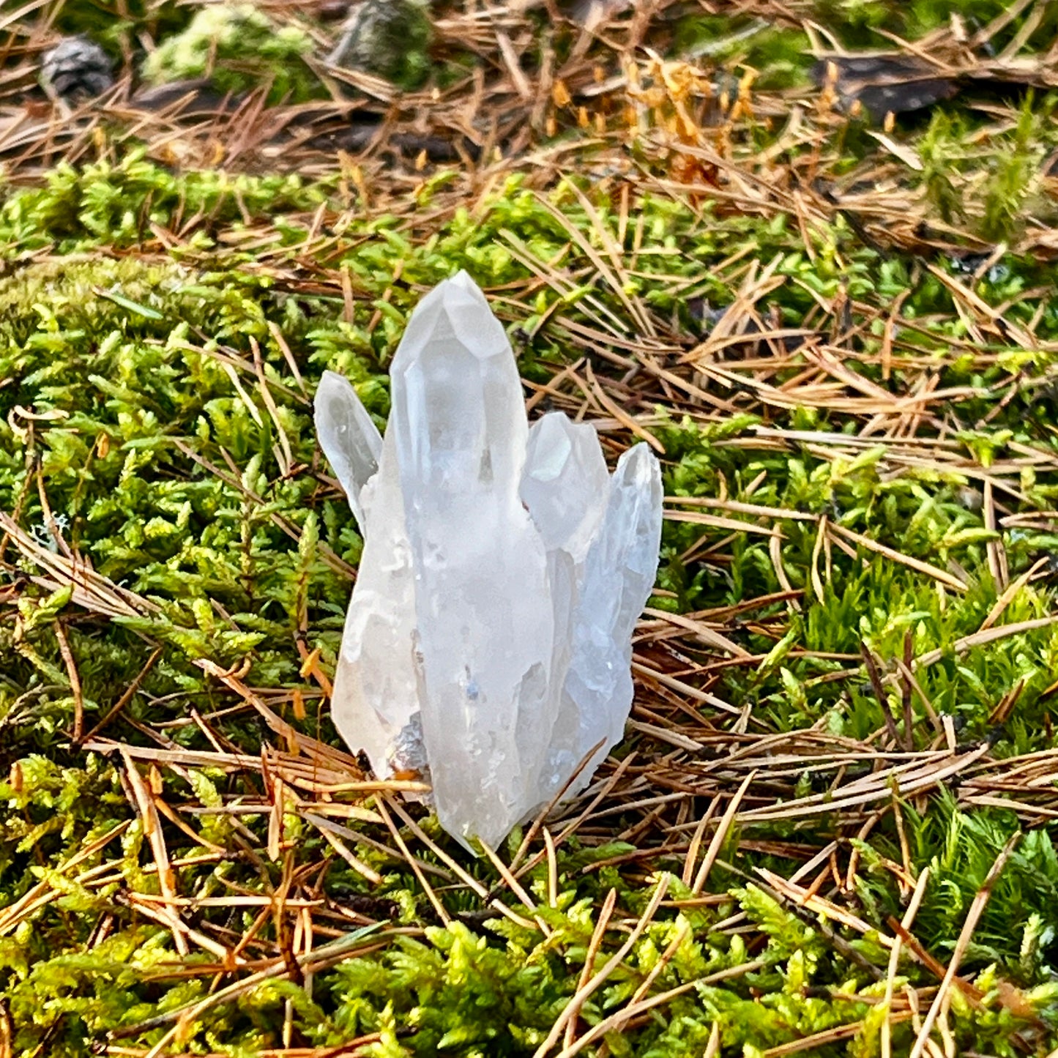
### I'd like the distance from the camera to the pine cone located at 76,70.
24.6 inches

### Can you see whether the surface at 906,480 or the mineral specimen is farther from the camera?
The surface at 906,480

### Can you tell if the surface at 445,261 is more than 40 inches away from the camera?
No

### Based on this photo, what's the distance between the mineral specimen located at 485,577 and the pine cone located at 76,70?
15.1 inches

### I'd like the distance from the camera to the surface at 632,743.
14.4 inches

### How much distance separates the camera from the surface at 485,524?
13.0 inches

